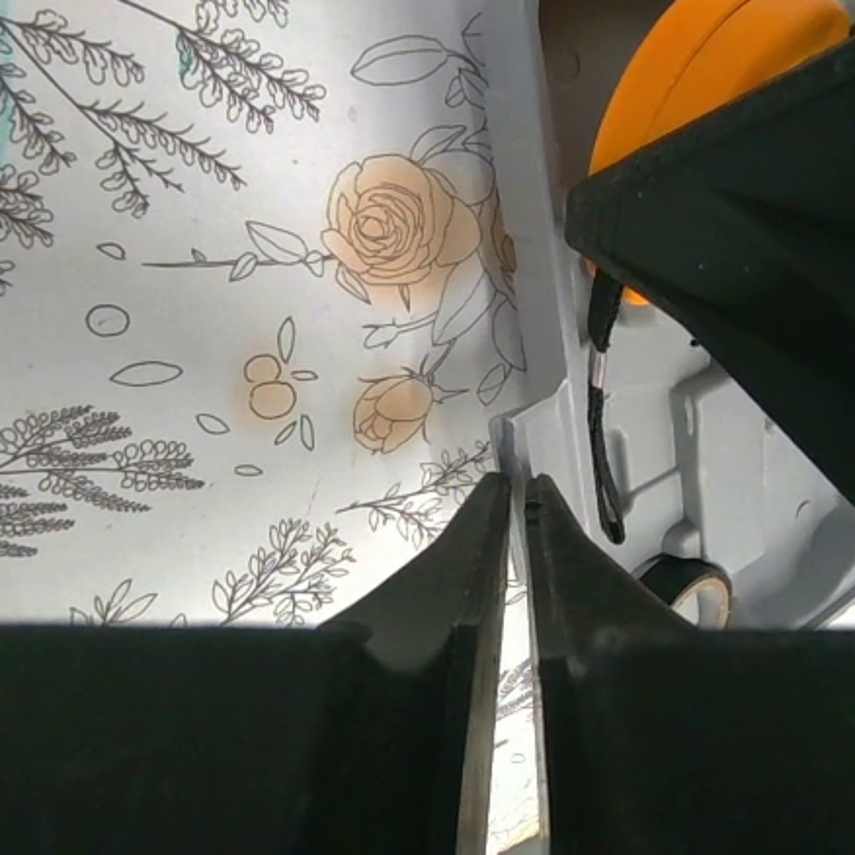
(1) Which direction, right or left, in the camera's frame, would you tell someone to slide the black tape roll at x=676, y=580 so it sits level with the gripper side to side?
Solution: left
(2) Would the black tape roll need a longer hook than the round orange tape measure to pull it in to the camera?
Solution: yes
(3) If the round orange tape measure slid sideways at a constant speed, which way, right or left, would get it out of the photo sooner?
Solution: right
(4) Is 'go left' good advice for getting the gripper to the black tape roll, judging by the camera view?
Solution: no
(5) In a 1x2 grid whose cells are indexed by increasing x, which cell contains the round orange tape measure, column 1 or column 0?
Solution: column 1
